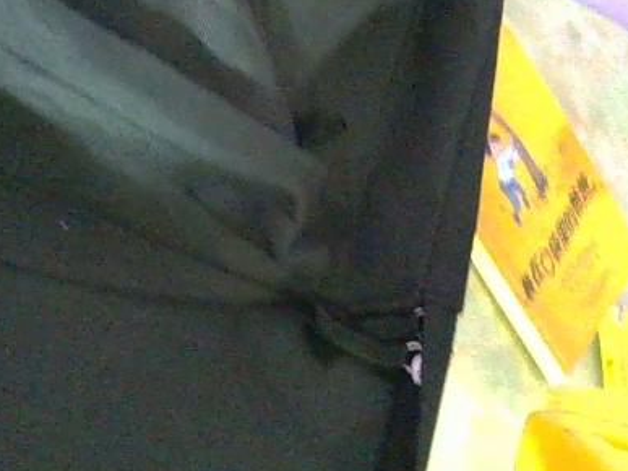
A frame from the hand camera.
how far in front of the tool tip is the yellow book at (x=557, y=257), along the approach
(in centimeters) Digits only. 28.2
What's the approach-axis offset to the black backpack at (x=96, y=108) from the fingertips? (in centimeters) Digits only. 13.8
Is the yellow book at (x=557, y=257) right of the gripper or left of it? right
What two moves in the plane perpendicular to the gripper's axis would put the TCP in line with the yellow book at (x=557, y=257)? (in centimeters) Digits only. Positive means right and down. 21.3, 16.4
